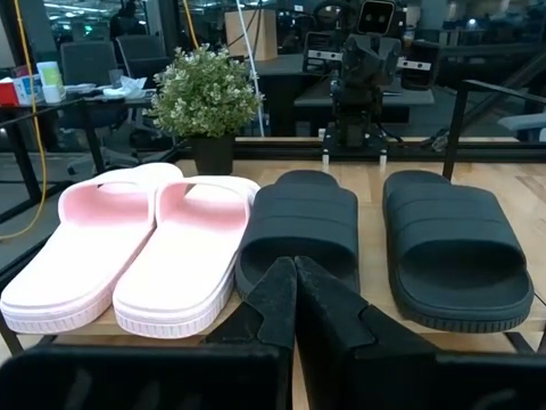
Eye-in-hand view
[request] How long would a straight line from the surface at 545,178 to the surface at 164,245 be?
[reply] 25 in.
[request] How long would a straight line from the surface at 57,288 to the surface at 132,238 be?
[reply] 3 in.
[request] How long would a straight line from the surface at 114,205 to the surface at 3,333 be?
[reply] 5 in.
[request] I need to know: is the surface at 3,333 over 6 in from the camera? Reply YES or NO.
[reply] YES.
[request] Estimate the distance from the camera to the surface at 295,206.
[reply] 12 in.
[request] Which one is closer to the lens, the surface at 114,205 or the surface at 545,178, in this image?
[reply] The surface at 114,205.
